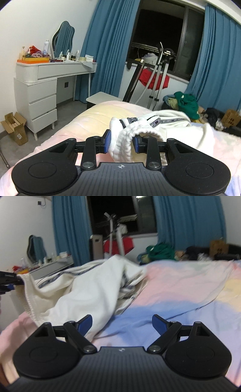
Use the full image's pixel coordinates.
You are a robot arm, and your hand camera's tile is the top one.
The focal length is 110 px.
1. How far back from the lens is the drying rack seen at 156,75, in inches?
50.3
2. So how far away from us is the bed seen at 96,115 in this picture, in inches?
19.0
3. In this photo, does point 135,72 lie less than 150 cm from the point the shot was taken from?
Yes
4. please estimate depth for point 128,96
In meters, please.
1.077
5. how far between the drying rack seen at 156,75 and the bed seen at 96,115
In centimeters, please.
103.3
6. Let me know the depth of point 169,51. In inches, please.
38.0
